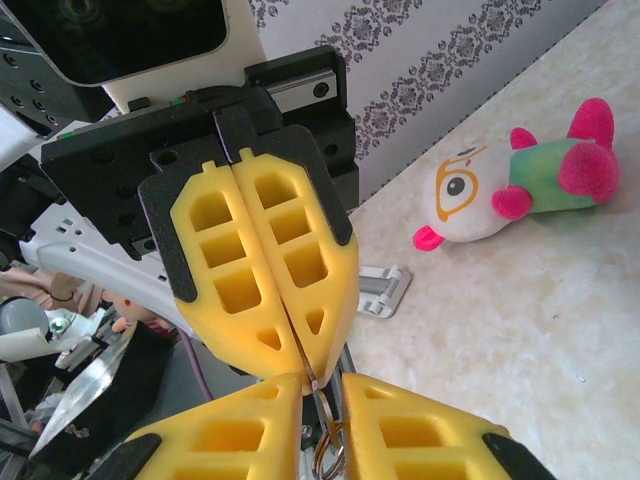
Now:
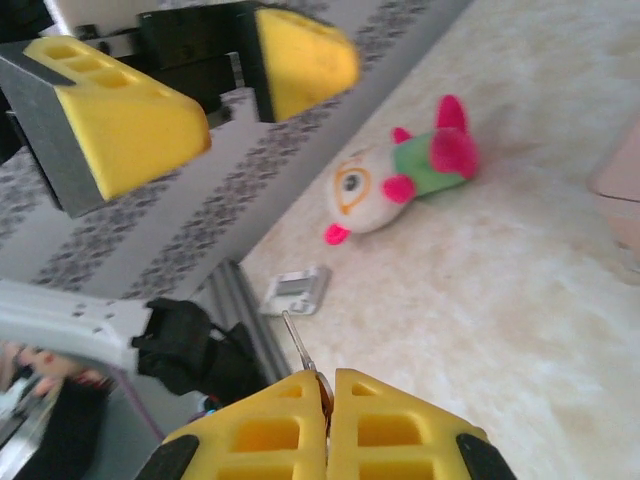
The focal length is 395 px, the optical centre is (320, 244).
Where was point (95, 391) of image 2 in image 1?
[163, 338]
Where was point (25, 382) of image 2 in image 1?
[104, 311]
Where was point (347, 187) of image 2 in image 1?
[450, 191]
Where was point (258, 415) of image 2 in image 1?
on the gripper
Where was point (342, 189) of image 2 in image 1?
[443, 192]
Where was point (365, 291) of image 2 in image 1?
[451, 307]
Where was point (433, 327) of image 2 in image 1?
[529, 371]
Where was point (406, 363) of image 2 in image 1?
[489, 403]
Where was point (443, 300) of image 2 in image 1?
[546, 342]
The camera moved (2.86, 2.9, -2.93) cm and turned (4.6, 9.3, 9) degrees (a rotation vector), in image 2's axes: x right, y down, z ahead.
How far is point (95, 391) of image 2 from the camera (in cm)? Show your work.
In image 1: (163, 338)
Lens distortion: small
With the camera's turn undone = (163, 338) rotated by (-4.6, -9.3, -9) degrees = (99, 413)
Shift in y = 413 - 391 = 22 px
Pixels from centre = 413 - 244 = 169 px
Depth = (focal length * move down - pixels from centre * move ahead) / shift = (395 * 2.9 - 169 * (-2.93)) / 22 = (1145.5 - (-495.17)) / 22 = 1640.67 / 22 = 74.6 cm
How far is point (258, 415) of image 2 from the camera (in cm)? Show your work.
In image 1: it moves with the camera, so can't triangulate
Depth: about 7.1 cm
